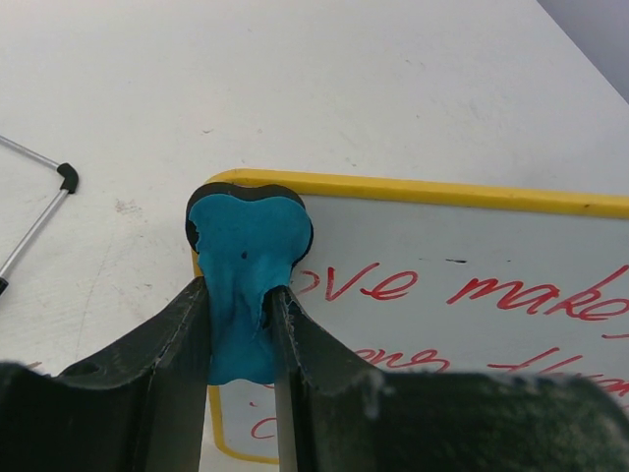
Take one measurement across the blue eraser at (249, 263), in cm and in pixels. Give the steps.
Real size ≈ 6.5 cm
Endpoints: (249, 188), (249, 380)
Size in pixels = 380 − 188 = 192 px
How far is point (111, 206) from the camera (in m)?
0.330
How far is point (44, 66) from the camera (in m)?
0.374
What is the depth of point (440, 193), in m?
0.134
